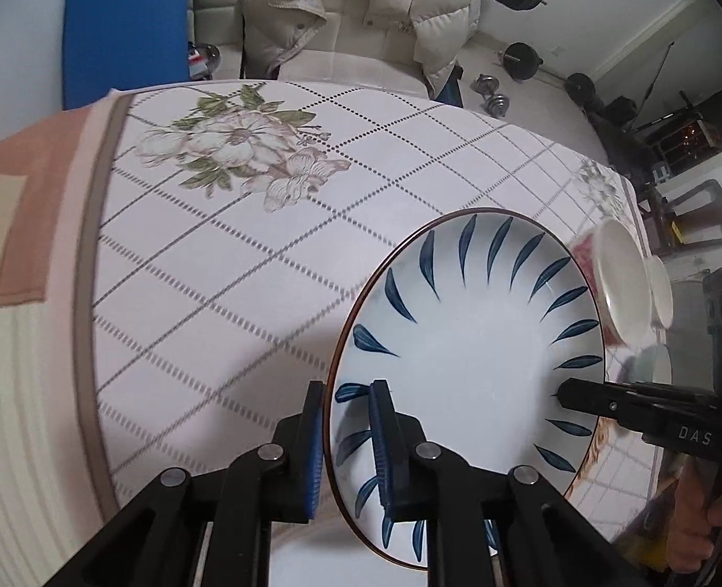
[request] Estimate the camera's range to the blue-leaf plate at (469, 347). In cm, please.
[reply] The distance between the lens and the blue-leaf plate at (469, 347) is 14.8 cm.
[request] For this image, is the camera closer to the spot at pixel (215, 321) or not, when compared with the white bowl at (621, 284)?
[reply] yep
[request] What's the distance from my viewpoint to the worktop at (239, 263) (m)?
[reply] The distance between the lens and the worktop at (239, 263) is 0.231 m.
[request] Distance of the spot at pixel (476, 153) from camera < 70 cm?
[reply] yep
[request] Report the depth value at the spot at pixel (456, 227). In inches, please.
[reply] Relative to the camera, the spot at pixel (456, 227) sits at a depth of 5.2 in.
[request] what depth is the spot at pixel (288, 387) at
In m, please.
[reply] Along the camera's viewing axis, the spot at pixel (288, 387) is 0.223 m out.
